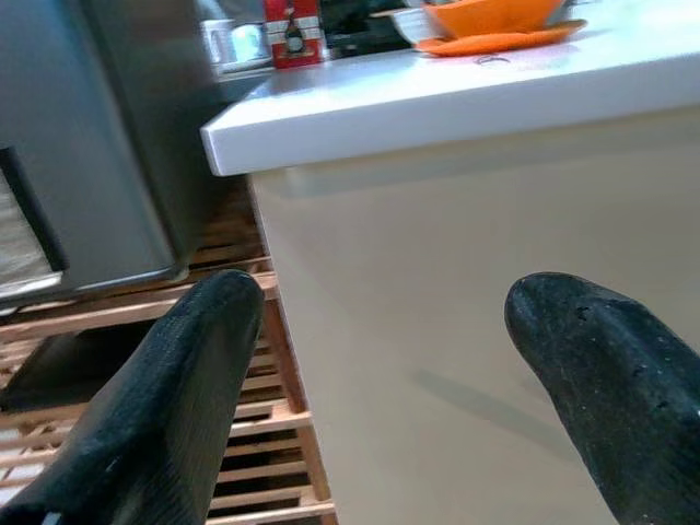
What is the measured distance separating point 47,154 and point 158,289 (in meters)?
0.16

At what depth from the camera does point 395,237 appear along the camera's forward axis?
38.6 cm

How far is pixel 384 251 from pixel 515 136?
142 millimetres

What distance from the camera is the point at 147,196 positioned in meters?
0.41

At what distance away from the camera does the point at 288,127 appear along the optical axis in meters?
0.33

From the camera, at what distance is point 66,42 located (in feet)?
1.16

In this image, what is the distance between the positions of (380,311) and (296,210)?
12.8 cm

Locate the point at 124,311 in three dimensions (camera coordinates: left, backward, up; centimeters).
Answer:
(23.8, -46.3, -5.7)

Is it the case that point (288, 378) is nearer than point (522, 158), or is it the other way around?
point (522, 158)

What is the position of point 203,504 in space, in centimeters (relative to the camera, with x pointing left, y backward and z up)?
(2.4, -7.1, -4.0)

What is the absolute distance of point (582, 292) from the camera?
8.0cm

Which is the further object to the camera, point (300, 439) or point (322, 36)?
point (322, 36)

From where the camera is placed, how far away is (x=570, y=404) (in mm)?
82

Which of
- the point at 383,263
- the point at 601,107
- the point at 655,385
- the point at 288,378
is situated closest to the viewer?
the point at 655,385

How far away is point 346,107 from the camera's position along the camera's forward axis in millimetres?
322

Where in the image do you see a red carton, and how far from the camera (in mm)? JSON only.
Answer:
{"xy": [294, 32], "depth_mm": 796}

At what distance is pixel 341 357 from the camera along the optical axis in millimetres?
456

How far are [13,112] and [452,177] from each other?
0.37 m
